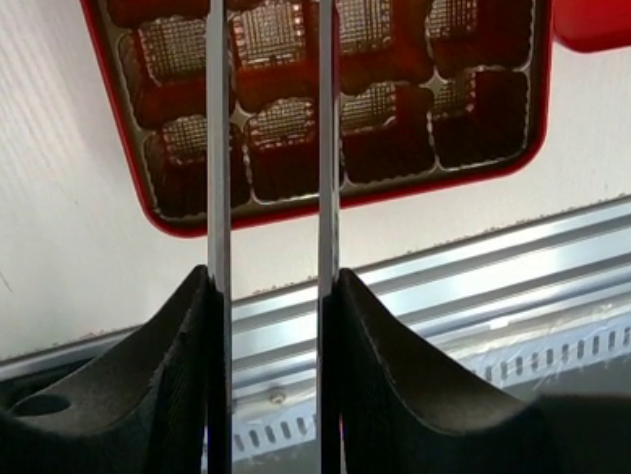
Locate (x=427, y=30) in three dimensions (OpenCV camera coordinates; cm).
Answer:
(4.7, -8.8, 26.7)

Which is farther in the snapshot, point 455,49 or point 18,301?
point 18,301

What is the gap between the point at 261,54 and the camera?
0.884 ft

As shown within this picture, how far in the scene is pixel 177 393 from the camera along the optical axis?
0.078m

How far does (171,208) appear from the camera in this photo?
282 mm

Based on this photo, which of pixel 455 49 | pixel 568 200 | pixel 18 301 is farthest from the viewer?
pixel 568 200

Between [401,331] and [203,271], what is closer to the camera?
[401,331]

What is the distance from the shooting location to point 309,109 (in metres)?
0.280

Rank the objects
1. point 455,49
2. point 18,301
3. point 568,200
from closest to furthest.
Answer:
point 455,49, point 18,301, point 568,200

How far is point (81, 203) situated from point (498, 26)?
22.0cm

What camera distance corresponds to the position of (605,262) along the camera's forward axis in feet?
1.353

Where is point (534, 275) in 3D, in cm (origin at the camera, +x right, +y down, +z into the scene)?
(13.7, 2.4, 40.7)

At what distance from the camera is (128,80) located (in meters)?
0.248

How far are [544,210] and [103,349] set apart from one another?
27.5 centimetres

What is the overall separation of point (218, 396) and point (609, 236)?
1.122 feet

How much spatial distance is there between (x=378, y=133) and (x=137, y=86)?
11.0 cm

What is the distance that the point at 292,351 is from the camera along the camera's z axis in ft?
1.322

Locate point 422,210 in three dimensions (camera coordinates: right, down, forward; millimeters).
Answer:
(61, -16, 367)

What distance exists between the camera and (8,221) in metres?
0.324

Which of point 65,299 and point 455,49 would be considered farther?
point 65,299

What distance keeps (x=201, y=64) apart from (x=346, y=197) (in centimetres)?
8.7

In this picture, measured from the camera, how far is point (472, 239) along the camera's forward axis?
384 millimetres

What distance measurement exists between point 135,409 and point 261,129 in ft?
0.724
